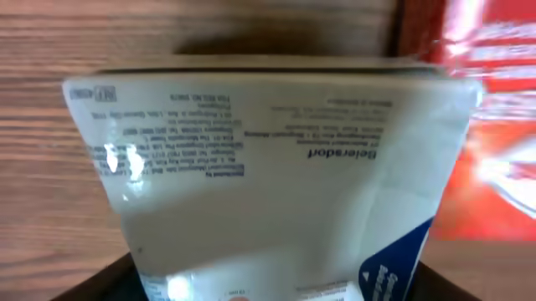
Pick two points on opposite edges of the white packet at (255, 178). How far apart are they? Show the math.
True span ≈ 7.1 cm
Opposite edges: (101, 178), (446, 178)
Span in pixels = 446 − 101 = 345 px
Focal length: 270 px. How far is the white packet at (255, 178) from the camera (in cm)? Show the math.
Distance from the camera = focal length × true span ÷ span in pixels = 270 × 7.1 ÷ 345 = 5.6 cm
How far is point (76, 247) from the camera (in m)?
0.139
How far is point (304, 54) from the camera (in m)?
0.096
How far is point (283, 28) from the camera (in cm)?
9.3
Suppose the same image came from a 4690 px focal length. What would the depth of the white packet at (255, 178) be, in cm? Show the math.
Distance from the camera = focal length × true span ÷ span in pixels = 4690 × 7.1 ÷ 345 = 96.5 cm
